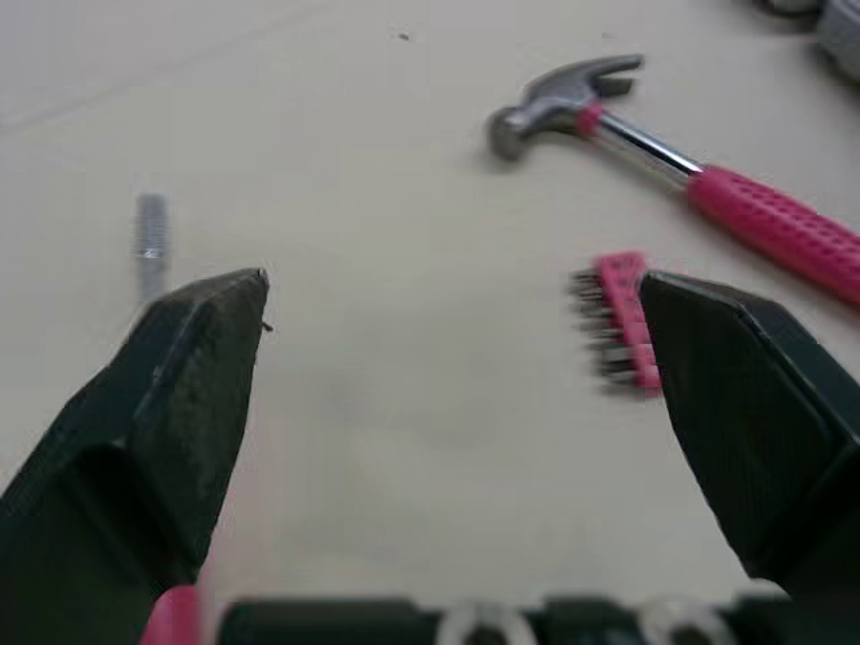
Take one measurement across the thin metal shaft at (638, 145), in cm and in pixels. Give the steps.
Actual size ≈ 4.3 cm
Edges: (600, 123), (691, 176)
Apparent size = √((691 - 600)² + (176 - 123)²) = 105 px
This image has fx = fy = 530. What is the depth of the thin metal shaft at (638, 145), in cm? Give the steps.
Depth = focal length × actual size / apparent size = 530 × 4.3 / 105 = 21.7 cm
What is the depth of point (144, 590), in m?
0.063
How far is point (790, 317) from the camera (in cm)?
6.8
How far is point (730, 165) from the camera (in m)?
0.215
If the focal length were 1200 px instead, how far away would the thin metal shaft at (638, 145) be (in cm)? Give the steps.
Depth = focal length × actual size / apparent size = 1200 × 4.3 / 105 = 49.1 cm
